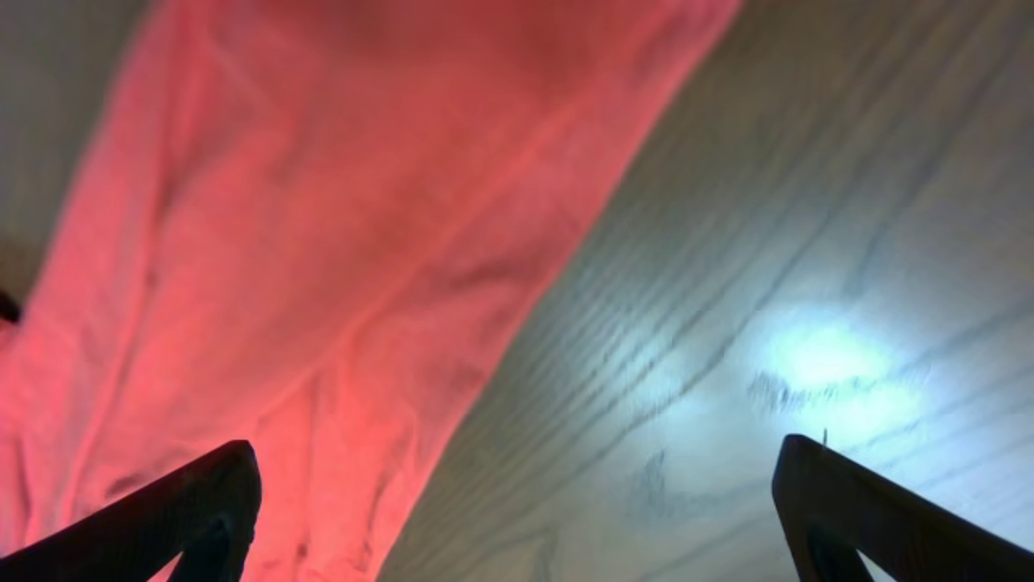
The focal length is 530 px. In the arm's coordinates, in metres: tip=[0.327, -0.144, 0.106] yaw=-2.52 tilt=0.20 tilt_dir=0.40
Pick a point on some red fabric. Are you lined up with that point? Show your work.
Red fabric: pixel (361, 152)
Spot straight below the gripper: (575, 264)
Offset right in the image ≈ -0.086 m
Offset up in the image ≈ 0.040 m
Image right, in the arm's axes = (cos(yaw), sin(yaw)) = (cos(-2.52), sin(-2.52)) = (-0.813, -0.582)
Image up, in the arm's axes = (-sin(yaw), cos(yaw)) = (0.582, -0.813)
Move = offset right * image right + offset up * image up = -0.086 * (-0.813, -0.582) + 0.040 * (0.582, -0.813) = (0.093, 0.018) m
Goal = tip + move = (0.327, -0.144) + (0.093, 0.018) = (0.420, -0.126) m
Distance to move = sqrt(0.093^2 + 0.018^2) = 0.095 m
Lined up (within 0.02 m)? 0.095 >= 0.02, so no
